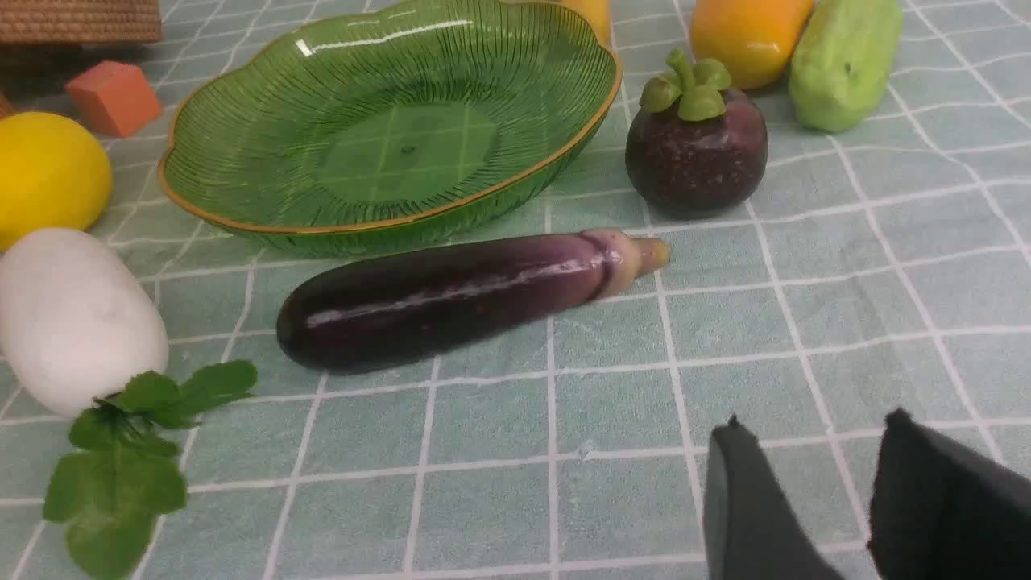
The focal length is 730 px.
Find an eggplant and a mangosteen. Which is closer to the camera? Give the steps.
Eggplant: pixel (388, 311), depth ≈ 28.5 cm
Mangosteen: pixel (696, 139), depth ≈ 31.5 cm
Comparison: 28.5 < 31.5
Closer: eggplant
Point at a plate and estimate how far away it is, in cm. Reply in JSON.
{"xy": [409, 113], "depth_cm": 46.3}
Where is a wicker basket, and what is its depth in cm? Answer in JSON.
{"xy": [76, 25], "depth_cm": 49.0}
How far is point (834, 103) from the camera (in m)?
0.36
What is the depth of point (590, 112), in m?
0.39
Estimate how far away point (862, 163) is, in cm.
35.6
